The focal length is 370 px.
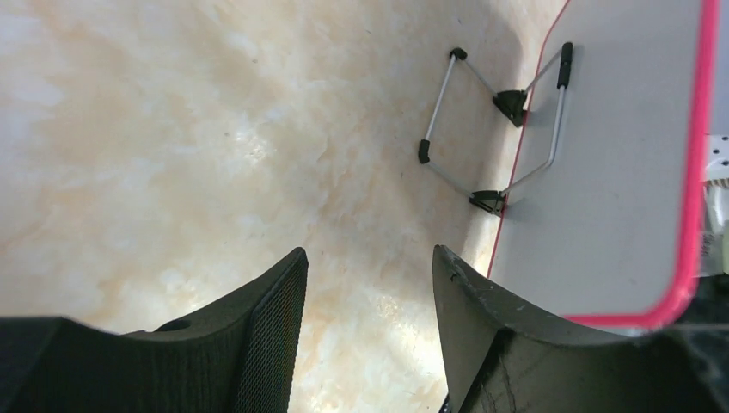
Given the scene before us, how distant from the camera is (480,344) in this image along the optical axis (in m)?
0.082

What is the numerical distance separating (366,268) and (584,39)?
0.995 feet

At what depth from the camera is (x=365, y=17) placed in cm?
35.9

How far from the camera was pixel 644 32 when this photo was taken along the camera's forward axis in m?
0.252

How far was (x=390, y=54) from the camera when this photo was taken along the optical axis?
14.92 inches

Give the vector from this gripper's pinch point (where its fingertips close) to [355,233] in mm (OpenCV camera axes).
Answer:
(-14, 6, 198)

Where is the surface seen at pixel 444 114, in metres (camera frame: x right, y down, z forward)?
(0.085, -0.108, 0.432)

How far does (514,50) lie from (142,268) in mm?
540

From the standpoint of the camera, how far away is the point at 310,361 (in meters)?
0.314

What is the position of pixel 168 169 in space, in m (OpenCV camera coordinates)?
(-0.136, -0.025, 0.247)

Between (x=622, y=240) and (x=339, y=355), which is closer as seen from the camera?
(x=622, y=240)

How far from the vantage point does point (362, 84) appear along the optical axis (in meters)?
0.355

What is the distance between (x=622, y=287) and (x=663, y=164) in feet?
0.223

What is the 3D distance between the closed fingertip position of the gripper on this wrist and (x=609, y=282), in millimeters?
149

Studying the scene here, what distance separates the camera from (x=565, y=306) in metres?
0.245

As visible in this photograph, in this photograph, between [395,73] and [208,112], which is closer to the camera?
[208,112]

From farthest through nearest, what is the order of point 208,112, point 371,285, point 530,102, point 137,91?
point 530,102, point 371,285, point 208,112, point 137,91

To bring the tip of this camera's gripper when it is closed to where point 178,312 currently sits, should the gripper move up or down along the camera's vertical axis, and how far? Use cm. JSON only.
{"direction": "down", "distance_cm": 5.2}

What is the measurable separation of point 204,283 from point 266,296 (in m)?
0.195

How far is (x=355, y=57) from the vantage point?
0.350 m

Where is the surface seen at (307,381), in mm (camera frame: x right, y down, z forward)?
(-54, 148, 312)

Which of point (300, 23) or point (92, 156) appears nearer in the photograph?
point (92, 156)

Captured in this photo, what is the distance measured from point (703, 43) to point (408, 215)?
0.852ft

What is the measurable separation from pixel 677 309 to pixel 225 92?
296mm

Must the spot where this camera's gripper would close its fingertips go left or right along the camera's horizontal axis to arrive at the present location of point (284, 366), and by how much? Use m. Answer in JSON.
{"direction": "left", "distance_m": 0.025}

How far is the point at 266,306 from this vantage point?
8.9cm

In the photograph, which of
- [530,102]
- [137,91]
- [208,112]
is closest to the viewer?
[137,91]
